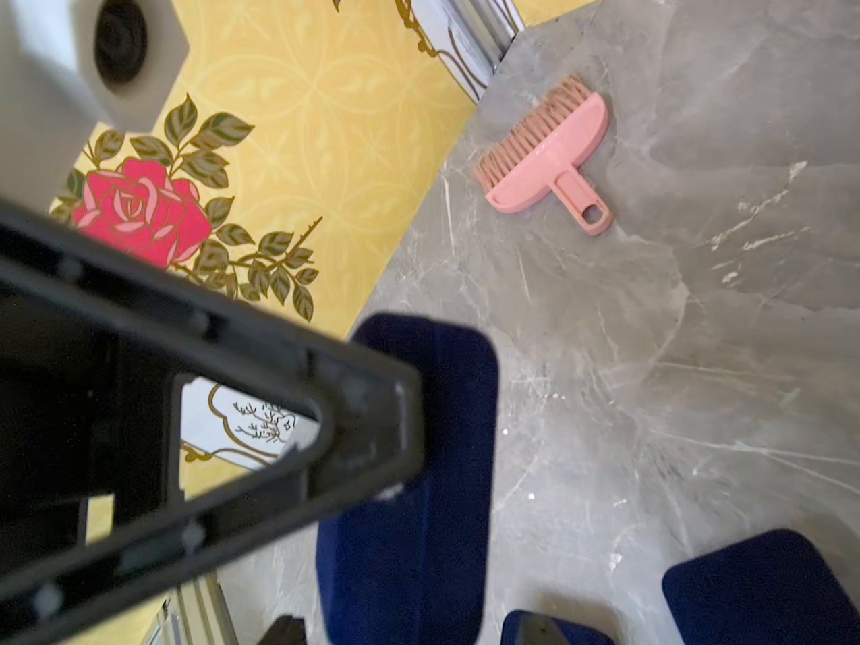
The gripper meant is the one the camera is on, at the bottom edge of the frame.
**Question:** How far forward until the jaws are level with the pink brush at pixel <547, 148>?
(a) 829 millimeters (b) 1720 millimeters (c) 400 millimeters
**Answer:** (c) 400 millimeters

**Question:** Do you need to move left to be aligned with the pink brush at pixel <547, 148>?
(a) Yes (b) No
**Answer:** (b) No

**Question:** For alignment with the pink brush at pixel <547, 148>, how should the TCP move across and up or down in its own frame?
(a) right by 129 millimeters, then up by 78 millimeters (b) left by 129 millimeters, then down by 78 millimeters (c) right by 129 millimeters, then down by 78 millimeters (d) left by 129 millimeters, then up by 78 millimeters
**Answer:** (a) right by 129 millimeters, then up by 78 millimeters

